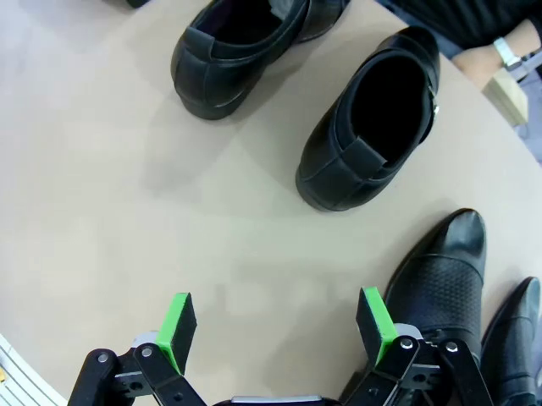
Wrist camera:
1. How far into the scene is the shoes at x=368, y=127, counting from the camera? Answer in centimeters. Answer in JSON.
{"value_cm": 21.6}
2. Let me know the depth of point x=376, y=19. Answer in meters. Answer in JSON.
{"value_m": 0.327}
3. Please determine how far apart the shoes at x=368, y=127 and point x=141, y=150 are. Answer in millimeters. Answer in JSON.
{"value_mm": 195}
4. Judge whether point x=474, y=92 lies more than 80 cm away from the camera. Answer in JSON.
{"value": false}
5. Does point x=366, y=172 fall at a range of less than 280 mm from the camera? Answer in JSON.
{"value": true}
